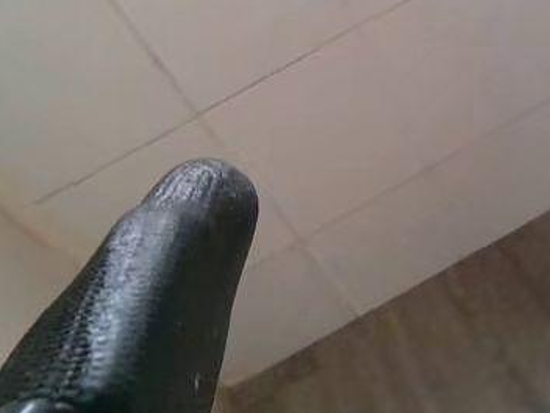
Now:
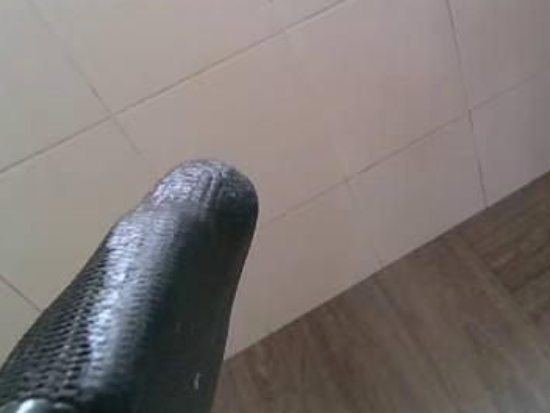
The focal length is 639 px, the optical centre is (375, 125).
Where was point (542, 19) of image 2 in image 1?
out of view
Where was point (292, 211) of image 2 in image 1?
[499, 129]
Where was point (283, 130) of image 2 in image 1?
[500, 41]
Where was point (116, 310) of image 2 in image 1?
on the gripper
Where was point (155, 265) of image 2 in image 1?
on the gripper
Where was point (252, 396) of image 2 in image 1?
[451, 315]
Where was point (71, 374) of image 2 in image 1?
on the gripper
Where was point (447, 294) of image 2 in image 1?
out of view
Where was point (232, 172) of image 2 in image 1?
on the gripper
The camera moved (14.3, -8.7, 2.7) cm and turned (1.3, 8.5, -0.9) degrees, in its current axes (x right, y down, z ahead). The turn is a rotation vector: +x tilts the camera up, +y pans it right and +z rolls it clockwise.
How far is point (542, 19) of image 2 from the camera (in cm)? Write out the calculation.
Match in image 1: out of view, so can't triangulate
Depth by eye ≈ 84.5 cm
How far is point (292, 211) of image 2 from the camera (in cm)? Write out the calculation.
Match in image 1: (499, 129)
Lens distortion: small
With the camera's turn undone = (499, 129) rotated by (-1.3, -8.5, 0.9) degrees = (403, 145)
Parallax in x = 403 - 292 = 111 px
Pixels from centre = 403 - 375 = 28 px
Depth = (focal length * move right - pixels from centre * move ahead) / parallax = (639 * 14.3 - 28 * 2.7) / 111 = (9137.7 - 75.6) / 111 = 9062.1 / 111 = 81.6 cm
